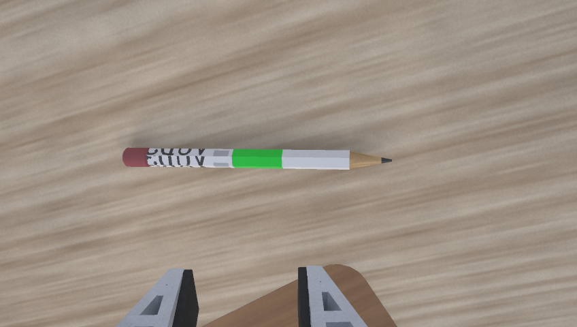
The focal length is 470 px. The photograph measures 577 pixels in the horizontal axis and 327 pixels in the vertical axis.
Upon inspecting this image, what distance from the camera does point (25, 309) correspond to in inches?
10.04

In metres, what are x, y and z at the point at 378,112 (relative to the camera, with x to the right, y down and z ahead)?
(0.037, -0.021, 0.193)

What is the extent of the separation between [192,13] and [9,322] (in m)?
0.201

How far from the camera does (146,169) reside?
0.216 m

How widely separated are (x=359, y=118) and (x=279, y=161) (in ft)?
0.124

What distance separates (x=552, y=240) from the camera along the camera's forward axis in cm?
20.0

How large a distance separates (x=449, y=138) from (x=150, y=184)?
5.30 inches

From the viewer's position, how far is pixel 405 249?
0.693 ft

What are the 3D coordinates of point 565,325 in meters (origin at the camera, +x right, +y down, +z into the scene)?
(0.126, 0.074, 0.213)

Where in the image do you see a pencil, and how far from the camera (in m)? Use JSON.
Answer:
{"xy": [248, 158], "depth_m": 0.199}

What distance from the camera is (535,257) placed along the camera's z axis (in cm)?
20.4

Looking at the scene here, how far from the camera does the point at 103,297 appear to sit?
245 mm

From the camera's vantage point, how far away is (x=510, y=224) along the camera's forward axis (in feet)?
0.658

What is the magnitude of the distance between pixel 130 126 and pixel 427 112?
12.9cm

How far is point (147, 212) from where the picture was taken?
22.4cm

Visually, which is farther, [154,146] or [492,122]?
[154,146]

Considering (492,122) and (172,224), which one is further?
(172,224)
